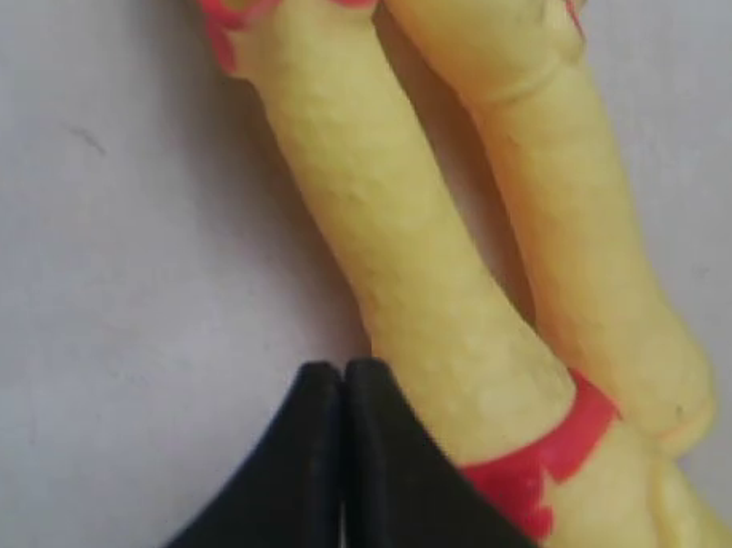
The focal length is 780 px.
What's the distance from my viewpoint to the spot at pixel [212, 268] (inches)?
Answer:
6.8
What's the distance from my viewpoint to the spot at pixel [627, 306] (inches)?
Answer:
6.8
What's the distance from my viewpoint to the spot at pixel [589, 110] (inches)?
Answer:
6.6
